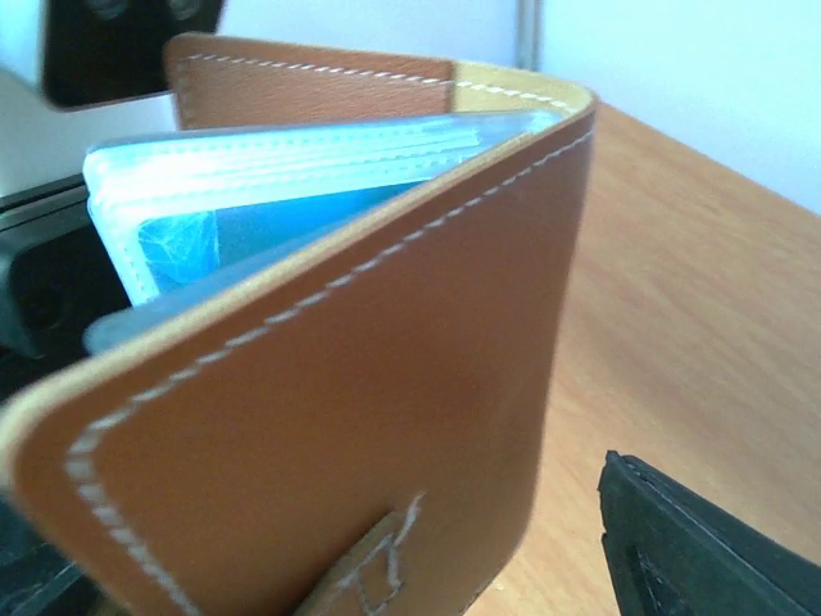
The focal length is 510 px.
[request] Under 2.7 inches from my fingertips to the brown cover @ [359, 411]?
[reply] yes
